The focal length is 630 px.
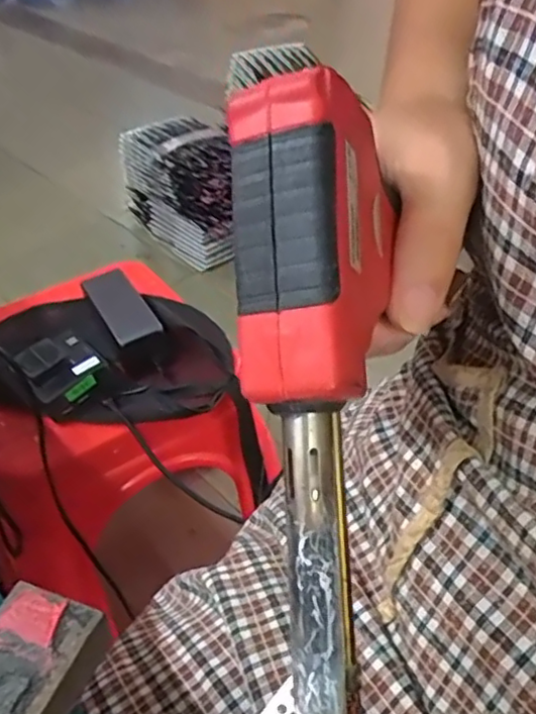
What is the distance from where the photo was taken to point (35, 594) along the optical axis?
0.634 ft

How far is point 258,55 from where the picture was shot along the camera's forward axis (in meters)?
1.54

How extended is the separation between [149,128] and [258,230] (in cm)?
169.9

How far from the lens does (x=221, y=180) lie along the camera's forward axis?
148.7 cm

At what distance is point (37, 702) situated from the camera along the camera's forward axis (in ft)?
0.56

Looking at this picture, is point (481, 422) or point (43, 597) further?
point (481, 422)

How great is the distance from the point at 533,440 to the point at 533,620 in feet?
0.20

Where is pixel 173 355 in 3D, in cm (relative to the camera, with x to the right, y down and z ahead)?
(-9.7, 0.0, 64.8)

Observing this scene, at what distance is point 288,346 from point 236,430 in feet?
1.80

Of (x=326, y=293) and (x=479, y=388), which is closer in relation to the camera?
(x=326, y=293)

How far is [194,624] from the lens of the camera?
11.82 inches

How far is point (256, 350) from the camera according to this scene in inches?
6.10

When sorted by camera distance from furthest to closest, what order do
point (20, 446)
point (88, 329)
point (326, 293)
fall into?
point (88, 329), point (20, 446), point (326, 293)

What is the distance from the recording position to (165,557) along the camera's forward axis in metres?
1.04

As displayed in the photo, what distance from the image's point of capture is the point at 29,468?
1.904 feet

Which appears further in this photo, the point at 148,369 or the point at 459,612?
the point at 148,369

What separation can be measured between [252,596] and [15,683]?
0.451 feet

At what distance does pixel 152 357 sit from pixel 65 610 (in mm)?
466

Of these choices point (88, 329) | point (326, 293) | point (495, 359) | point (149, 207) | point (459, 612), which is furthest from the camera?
point (149, 207)

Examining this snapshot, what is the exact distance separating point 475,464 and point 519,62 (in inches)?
5.06

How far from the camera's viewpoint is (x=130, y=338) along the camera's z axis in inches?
24.73

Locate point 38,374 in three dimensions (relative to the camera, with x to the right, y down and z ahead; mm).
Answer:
(-215, 17, 594)

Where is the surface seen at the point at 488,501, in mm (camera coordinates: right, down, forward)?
(77, 50, 217)
